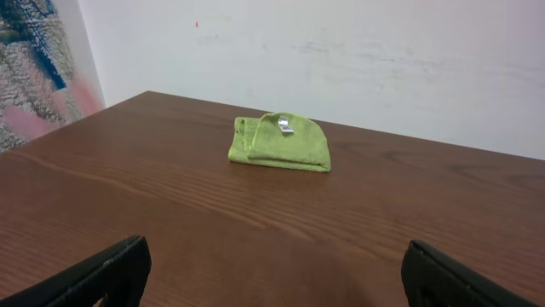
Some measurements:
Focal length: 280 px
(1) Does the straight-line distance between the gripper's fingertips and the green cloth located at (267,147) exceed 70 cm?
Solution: no
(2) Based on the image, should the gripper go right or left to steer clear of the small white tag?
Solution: left
